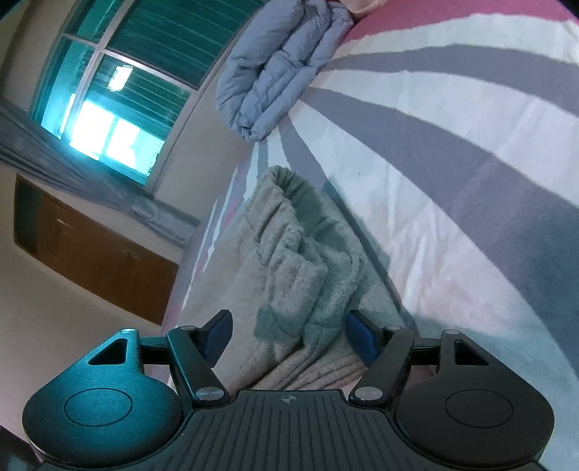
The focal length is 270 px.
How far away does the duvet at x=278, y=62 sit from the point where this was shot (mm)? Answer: Around 669 millimeters.
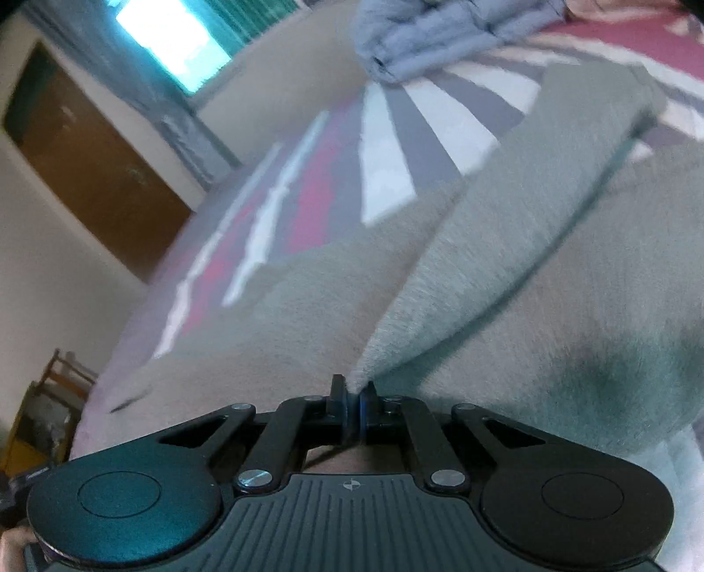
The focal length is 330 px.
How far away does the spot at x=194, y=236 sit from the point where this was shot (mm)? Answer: Around 797 millimeters.
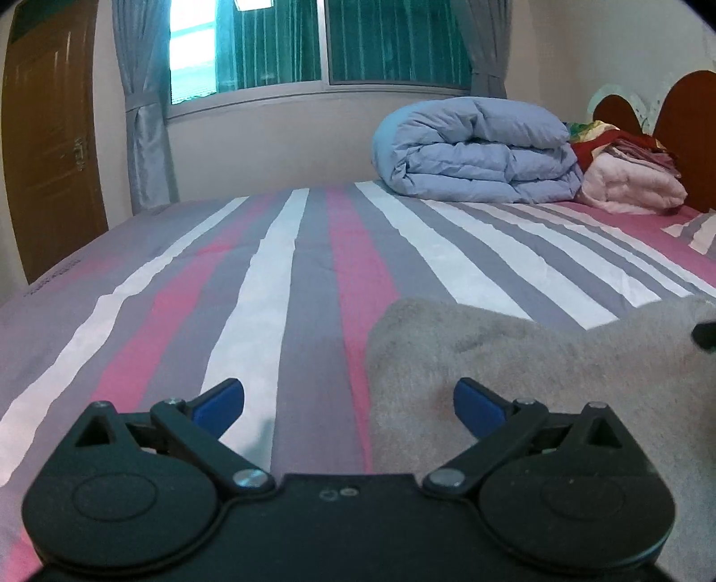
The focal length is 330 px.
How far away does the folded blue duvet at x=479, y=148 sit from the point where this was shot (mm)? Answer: Around 701 millimeters.
